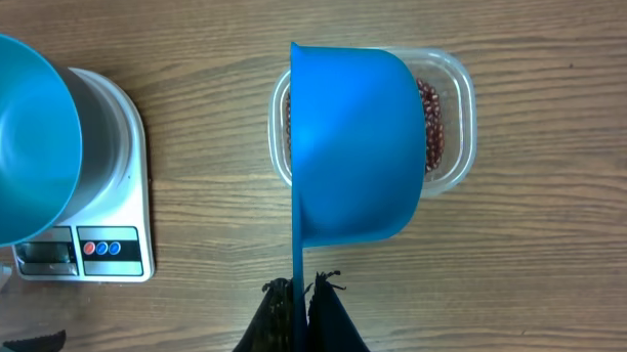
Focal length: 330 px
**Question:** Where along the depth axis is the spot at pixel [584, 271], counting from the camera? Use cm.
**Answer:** Around 32 cm.

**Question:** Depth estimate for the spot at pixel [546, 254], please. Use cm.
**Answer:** Close to 32 cm.

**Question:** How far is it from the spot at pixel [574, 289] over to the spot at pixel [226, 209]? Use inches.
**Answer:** I'd say 14 in.

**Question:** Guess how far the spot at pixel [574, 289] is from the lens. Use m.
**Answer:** 0.32 m.

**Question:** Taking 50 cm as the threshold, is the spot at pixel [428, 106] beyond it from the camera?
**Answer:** no

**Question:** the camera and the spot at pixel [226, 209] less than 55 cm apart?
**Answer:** yes

